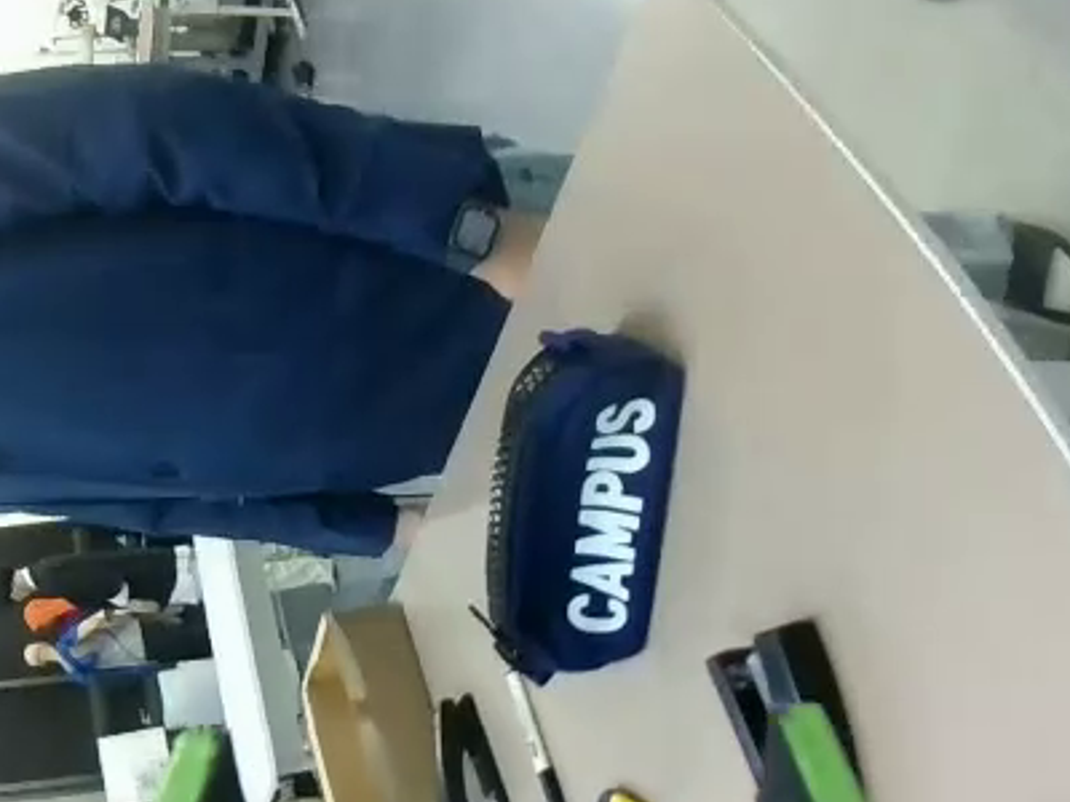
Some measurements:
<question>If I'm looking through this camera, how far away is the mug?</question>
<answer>not in this picture</answer>
<question>Find the navy pouch. Give the pixel, then the depth in cm.</question>
<answer>(587,509), 55cm</answer>
